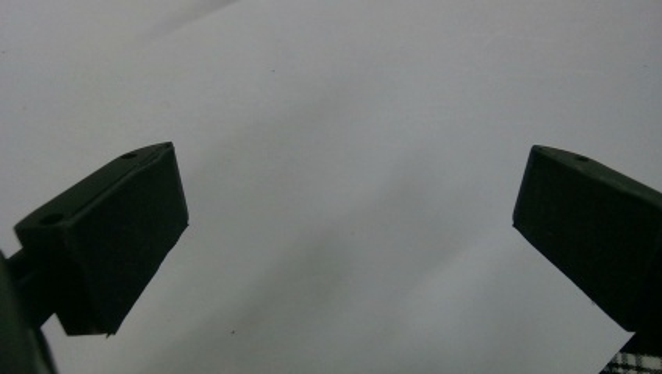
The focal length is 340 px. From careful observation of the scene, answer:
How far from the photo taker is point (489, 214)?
0.159 meters

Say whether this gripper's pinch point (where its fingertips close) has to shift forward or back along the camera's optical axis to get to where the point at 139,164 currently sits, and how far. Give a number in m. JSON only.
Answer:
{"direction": "back", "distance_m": 0.033}

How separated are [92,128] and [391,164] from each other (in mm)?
158

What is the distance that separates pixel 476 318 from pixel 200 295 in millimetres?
116

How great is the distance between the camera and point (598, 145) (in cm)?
17.5

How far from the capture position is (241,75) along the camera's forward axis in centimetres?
19.4

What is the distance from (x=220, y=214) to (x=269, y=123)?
0.055 m

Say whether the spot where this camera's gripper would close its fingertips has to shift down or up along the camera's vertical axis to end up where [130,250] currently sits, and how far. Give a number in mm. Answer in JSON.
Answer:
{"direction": "down", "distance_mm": 18}

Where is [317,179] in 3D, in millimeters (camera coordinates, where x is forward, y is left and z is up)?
(166, 7, 4)

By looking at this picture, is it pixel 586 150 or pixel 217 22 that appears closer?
pixel 586 150

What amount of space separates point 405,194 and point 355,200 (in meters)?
0.024

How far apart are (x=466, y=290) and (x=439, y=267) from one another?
0.014m

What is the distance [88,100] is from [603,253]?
0.232 meters

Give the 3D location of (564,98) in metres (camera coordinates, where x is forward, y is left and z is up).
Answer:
(0.188, -0.130, 0.049)

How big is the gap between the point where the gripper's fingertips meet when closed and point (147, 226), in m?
0.058

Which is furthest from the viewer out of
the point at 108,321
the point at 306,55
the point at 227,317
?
the point at 306,55

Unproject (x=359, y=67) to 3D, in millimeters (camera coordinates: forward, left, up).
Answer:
(197, -17, 70)

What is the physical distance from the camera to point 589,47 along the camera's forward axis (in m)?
0.204

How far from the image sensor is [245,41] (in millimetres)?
206

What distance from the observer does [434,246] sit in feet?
0.499

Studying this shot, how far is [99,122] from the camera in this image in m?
0.181

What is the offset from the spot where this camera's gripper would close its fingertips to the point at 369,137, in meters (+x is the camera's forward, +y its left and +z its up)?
(0.069, -0.015, 0.021)

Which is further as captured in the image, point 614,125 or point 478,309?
point 614,125

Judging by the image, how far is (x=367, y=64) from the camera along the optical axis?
0.649 feet

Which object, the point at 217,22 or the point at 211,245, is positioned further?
the point at 217,22

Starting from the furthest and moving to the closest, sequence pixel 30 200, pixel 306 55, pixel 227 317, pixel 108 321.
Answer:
pixel 306 55, pixel 30 200, pixel 227 317, pixel 108 321

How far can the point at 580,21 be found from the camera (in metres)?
0.213
